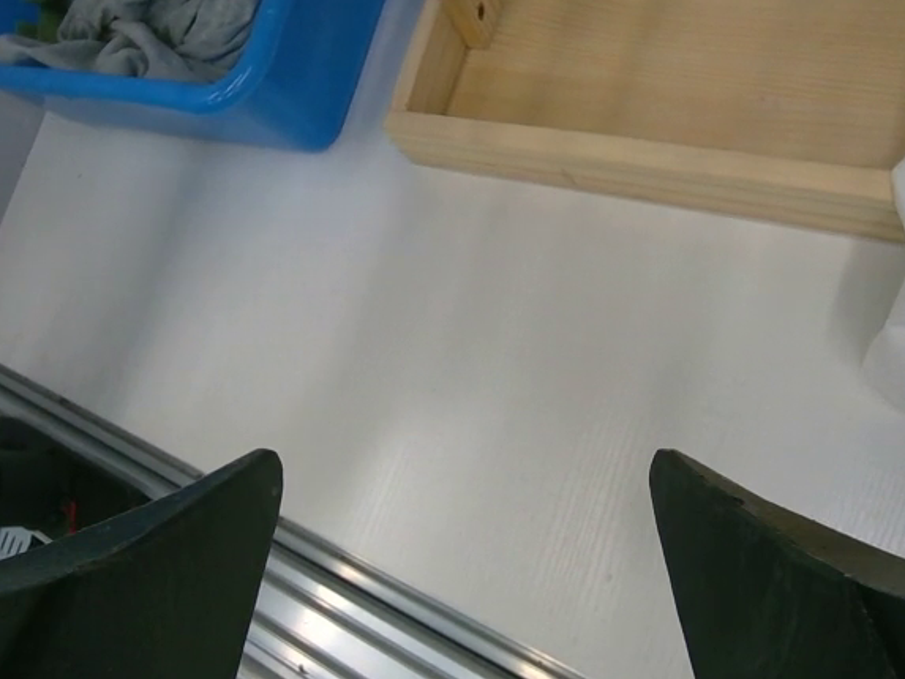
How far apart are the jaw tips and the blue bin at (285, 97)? 365 millimetres
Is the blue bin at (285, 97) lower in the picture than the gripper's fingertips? no
